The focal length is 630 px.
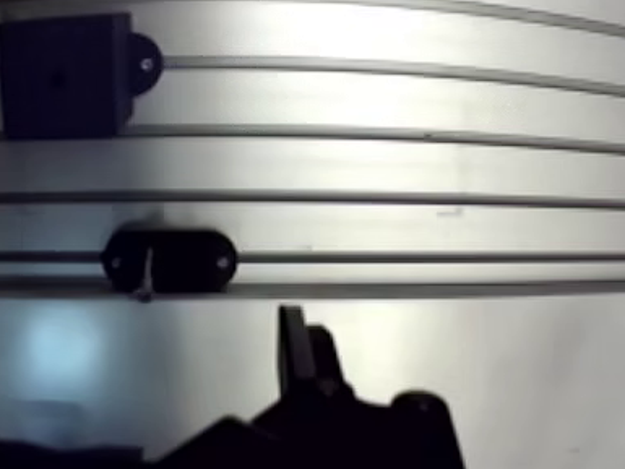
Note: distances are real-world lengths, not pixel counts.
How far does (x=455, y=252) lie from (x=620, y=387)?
255 millimetres

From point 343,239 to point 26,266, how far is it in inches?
10.01

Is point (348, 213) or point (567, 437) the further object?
point (567, 437)

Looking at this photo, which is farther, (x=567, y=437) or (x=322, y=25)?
(x=567, y=437)

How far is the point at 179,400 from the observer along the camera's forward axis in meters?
0.52

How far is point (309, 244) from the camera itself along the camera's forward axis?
1.592 ft

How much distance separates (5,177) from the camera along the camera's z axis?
432 millimetres

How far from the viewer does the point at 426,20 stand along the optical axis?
1.415 ft

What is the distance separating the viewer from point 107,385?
502mm

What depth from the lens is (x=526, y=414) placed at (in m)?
0.57

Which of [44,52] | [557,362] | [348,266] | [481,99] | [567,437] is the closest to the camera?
[44,52]

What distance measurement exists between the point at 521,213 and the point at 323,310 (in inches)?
7.23

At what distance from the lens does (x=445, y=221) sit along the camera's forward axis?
493mm

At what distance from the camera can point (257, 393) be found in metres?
0.52

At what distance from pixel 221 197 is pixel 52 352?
0.20 meters

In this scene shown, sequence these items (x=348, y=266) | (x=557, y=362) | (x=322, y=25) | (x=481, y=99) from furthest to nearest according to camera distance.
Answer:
(x=557, y=362) > (x=348, y=266) > (x=481, y=99) > (x=322, y=25)

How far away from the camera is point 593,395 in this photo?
22.47 inches

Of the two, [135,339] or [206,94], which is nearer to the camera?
[206,94]

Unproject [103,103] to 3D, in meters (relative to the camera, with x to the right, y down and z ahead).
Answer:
(-0.126, -0.081, 0.357)

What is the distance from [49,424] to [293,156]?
0.32 m

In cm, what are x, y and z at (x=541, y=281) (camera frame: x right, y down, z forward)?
(20.4, 4.0, 52.7)

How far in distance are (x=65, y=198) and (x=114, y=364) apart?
146mm

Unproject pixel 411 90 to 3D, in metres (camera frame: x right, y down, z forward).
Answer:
(0.074, -0.106, 0.449)
